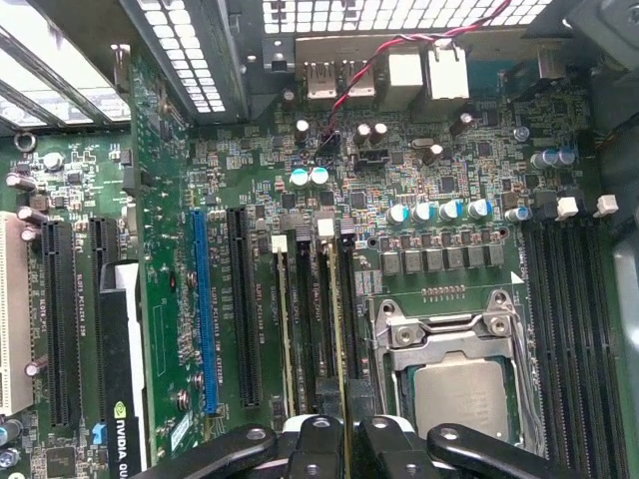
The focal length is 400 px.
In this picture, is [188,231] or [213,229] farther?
[213,229]

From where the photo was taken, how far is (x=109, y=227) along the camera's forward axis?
178 mm

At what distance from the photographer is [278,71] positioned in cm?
17.2

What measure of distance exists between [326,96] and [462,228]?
91 mm

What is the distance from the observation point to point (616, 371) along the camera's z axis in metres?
0.194

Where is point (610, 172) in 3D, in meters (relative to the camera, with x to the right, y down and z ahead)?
(0.149, -0.037, 0.199)

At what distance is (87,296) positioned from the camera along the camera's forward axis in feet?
0.592

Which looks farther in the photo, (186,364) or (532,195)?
(532,195)

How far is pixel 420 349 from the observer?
183mm

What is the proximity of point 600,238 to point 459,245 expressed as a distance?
0.249ft

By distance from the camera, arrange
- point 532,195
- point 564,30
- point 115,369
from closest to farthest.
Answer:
point 115,369, point 564,30, point 532,195

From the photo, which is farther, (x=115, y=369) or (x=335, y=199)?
(x=335, y=199)

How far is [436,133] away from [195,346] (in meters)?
0.151

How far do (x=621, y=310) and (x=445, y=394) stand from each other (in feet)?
0.338

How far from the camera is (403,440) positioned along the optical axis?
0.339 ft

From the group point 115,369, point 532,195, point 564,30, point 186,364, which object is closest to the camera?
point 115,369

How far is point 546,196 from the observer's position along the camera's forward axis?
19.2 centimetres

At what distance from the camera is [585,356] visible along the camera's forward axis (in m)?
0.194

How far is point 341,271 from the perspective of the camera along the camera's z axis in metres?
0.180

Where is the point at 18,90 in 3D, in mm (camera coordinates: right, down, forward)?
(-112, -58, 147)

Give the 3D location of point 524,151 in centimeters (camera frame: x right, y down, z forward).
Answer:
(10.6, -4.8, 20.1)

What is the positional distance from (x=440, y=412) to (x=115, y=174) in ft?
0.618

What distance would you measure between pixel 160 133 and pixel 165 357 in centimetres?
7.6
